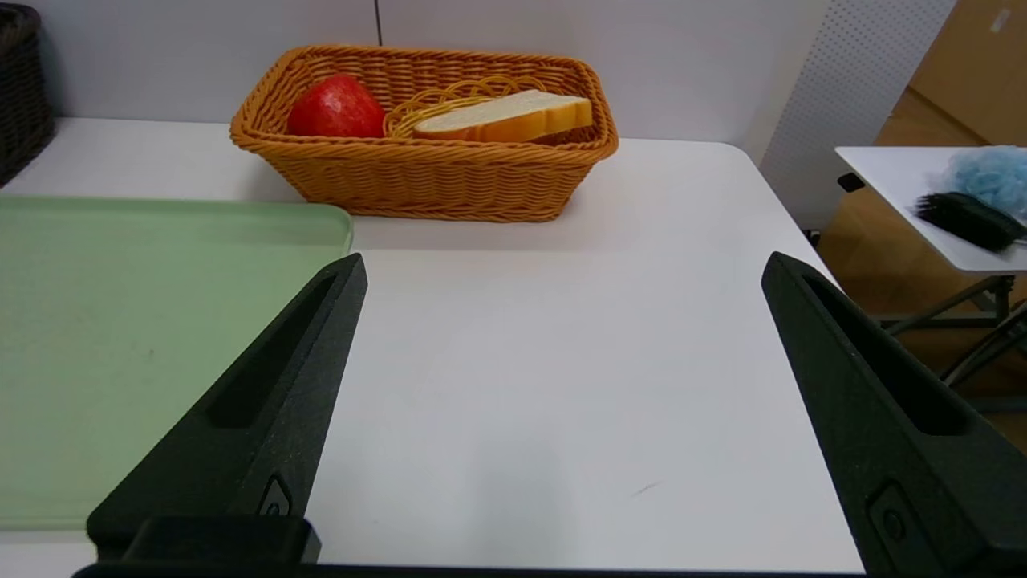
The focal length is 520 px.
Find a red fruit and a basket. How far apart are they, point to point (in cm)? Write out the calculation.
Red fruit: at (337, 111), depth ~ 41.1 cm
Basket: at (390, 177), depth ~ 40.6 cm
Offset across the image ~ 6.9 cm
Depth offset = 41.1 - 40.6 = 0.5 cm
Distance = sqrt(offset across the image**2 + depth offset**2) = sqrt(6.9**2 + 0.5**2) = 6.9 cm
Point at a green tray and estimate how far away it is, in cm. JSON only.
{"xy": [148, 283], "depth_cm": 37.5}
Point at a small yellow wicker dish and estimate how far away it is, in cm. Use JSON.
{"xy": [465, 93], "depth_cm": 51.5}
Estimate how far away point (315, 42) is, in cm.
50.2
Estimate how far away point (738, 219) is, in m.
0.496
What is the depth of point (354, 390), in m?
0.324
